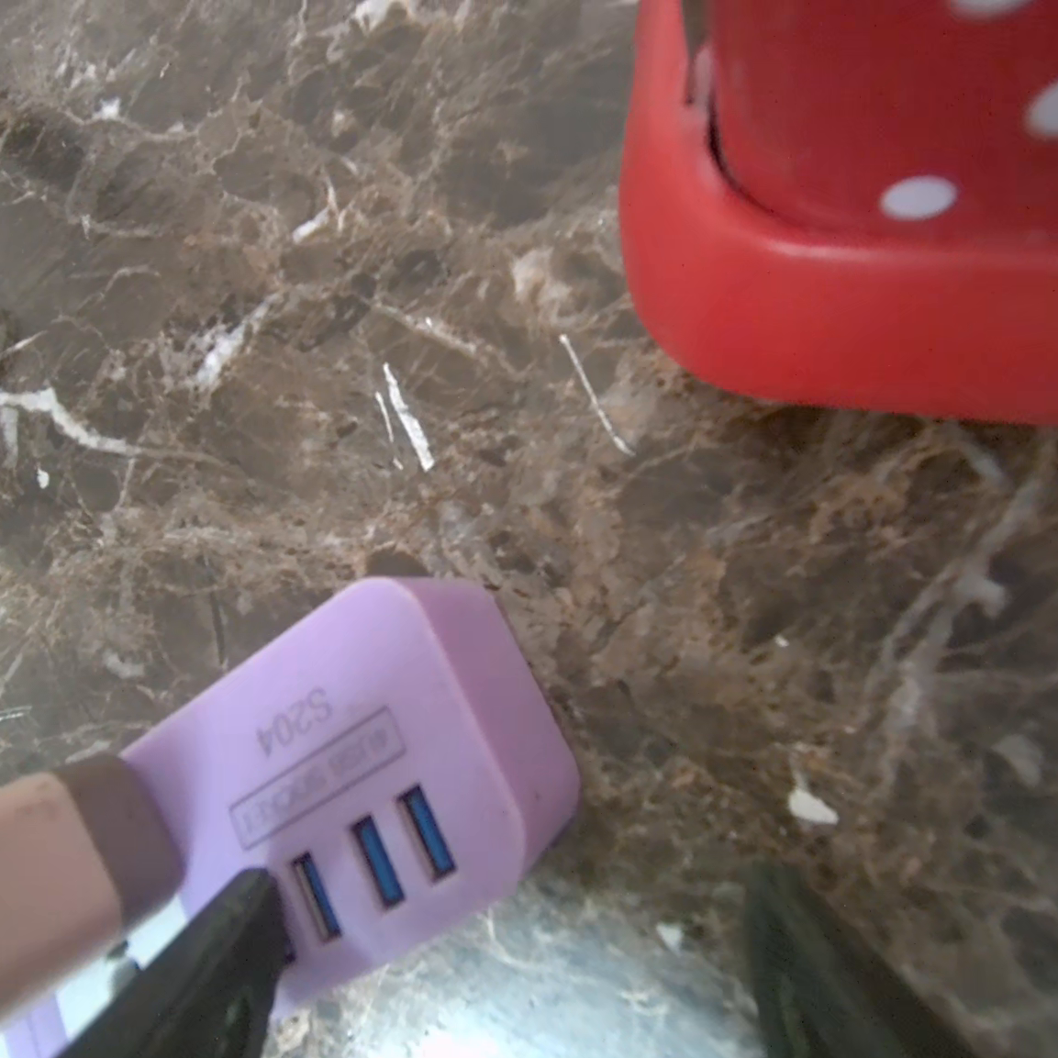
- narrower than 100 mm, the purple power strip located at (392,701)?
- yep
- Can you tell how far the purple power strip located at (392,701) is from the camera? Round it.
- 9 cm
